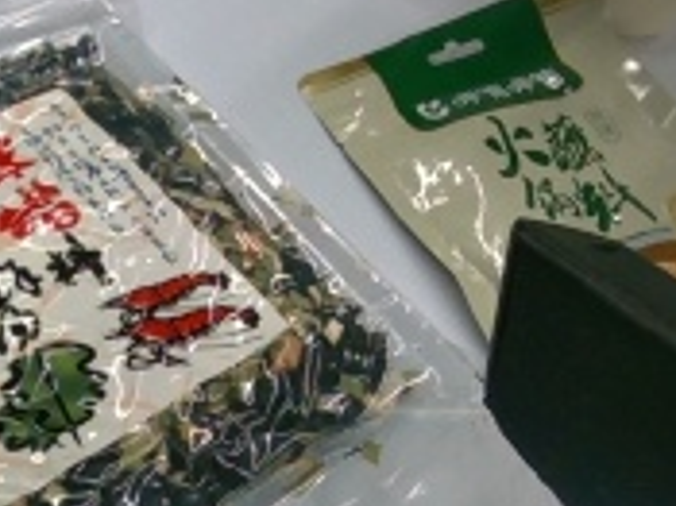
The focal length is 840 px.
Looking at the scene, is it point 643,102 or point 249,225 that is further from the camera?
point 643,102

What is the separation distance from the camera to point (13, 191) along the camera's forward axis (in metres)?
0.25

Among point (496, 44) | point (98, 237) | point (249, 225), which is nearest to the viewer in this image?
point (98, 237)

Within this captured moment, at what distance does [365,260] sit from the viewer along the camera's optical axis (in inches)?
10.82

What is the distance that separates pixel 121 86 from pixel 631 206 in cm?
18.5

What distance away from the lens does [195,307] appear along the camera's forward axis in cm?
24.0

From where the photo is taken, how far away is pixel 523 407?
0.11 metres

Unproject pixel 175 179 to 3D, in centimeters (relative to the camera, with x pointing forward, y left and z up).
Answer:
(26.9, 5.3, 2.4)

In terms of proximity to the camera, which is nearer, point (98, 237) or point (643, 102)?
point (98, 237)

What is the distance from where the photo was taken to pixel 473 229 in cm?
30.2

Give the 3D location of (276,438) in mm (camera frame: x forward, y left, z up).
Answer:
(223, 17, -50)

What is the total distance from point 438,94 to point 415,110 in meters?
0.01

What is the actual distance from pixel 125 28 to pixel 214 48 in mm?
36

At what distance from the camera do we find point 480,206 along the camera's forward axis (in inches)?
12.20

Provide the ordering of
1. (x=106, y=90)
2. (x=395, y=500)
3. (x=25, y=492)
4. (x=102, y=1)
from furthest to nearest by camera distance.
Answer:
(x=102, y=1) > (x=106, y=90) > (x=395, y=500) > (x=25, y=492)

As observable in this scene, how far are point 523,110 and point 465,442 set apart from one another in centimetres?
14.8

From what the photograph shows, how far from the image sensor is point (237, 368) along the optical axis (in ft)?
0.76

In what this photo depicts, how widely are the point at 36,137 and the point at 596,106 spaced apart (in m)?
0.21

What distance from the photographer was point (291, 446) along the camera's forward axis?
0.22 meters

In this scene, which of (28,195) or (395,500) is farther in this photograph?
(28,195)

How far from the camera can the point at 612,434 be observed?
92 millimetres

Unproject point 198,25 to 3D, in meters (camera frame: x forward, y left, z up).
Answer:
(0.339, 0.057, 0.091)

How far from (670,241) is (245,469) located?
0.18 metres
